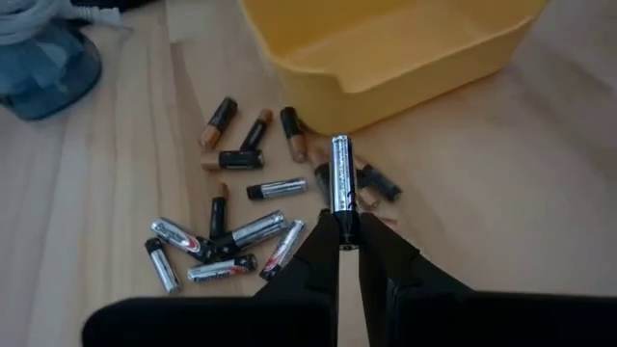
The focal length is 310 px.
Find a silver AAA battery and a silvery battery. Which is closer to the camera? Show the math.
Silver AAA battery: pixel (266, 191), depth ≈ 22.0 cm
Silvery battery: pixel (243, 264), depth ≈ 19.4 cm
Depths: 19.4 < 22.0
Closer to the camera: silvery battery
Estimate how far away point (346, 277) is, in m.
0.187
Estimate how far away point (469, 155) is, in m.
0.218
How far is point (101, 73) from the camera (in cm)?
35.0
